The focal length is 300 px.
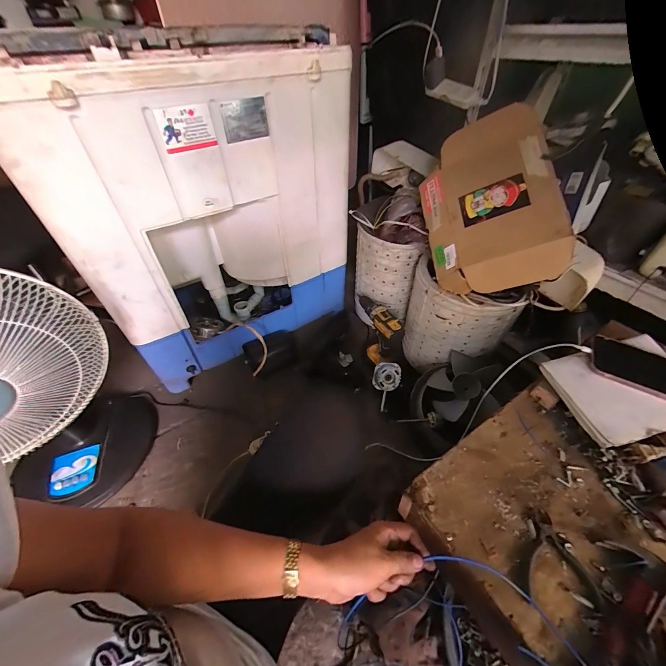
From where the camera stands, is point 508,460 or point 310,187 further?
point 310,187

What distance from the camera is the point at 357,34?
97.2cm

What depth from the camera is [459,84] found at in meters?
0.720

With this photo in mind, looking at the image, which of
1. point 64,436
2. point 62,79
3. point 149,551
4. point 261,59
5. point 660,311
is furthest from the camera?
point 64,436

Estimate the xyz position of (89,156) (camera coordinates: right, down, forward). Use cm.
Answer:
(-41.2, -29.8, 50.7)

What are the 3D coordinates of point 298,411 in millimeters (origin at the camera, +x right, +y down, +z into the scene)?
(-105, 242, 922)

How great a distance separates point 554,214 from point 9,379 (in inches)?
39.46

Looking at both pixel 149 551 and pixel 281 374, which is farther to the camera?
pixel 281 374

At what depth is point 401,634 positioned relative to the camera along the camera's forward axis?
0.509 meters

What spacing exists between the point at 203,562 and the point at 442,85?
1038 millimetres

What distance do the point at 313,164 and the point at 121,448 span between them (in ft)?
3.000

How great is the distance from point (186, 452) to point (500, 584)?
77.3 centimetres

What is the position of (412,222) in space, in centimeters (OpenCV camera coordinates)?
(21.3, -29.7, 81.0)

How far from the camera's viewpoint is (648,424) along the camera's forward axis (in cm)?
45.0

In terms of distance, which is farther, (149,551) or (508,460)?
(508,460)

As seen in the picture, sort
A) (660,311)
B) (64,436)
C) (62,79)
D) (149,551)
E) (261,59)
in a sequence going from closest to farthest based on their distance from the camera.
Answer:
(149,551)
(62,79)
(261,59)
(660,311)
(64,436)

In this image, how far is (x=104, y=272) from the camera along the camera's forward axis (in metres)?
0.638

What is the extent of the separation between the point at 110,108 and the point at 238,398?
0.736m

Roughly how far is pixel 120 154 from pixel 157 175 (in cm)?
6.3

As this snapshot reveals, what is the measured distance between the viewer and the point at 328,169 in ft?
2.677

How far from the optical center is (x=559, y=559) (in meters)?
0.381

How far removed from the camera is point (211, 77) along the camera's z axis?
20.01 inches

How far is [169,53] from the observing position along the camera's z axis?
0.499 m
